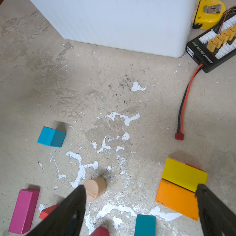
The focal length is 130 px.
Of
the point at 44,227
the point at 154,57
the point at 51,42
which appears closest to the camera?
the point at 44,227

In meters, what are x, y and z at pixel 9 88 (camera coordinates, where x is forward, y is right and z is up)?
(0.391, -0.271, 0.070)

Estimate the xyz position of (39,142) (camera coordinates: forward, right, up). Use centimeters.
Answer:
(27.3, -14.0, -4.2)

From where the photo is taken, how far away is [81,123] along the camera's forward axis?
0.290 m

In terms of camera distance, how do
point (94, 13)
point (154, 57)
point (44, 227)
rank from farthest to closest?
point (154, 57), point (94, 13), point (44, 227)

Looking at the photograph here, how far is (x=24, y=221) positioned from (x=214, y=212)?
306 mm

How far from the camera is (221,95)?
0.693 feet

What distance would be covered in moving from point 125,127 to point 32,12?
48.2cm

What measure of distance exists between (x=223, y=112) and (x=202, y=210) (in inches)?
7.59

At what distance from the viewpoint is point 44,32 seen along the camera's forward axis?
41.9cm

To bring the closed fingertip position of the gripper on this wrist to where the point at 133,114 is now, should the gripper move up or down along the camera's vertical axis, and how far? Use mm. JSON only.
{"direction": "up", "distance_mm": 55}

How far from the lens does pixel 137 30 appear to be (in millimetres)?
232

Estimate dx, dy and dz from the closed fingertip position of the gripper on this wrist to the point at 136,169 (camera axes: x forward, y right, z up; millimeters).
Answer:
(134, 17, -33)

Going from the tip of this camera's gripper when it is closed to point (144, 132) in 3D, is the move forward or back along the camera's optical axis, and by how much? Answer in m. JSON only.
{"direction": "forward", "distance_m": 0.147}

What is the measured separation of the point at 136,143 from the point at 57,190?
16.6 centimetres

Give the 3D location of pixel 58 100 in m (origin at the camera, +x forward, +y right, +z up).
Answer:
(0.328, -0.130, 0.038)

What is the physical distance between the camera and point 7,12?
1.675 ft

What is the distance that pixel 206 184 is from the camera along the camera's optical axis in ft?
0.604

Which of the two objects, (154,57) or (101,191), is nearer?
(101,191)

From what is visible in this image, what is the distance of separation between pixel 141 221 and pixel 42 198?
0.617 ft

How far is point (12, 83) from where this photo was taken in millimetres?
394

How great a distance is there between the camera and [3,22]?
0.500 m

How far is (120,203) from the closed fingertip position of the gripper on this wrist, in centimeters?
15.2

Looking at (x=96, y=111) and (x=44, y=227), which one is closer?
(x=44, y=227)

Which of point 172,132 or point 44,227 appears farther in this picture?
point 172,132

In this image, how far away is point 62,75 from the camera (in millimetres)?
346

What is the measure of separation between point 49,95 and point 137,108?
21.6 cm
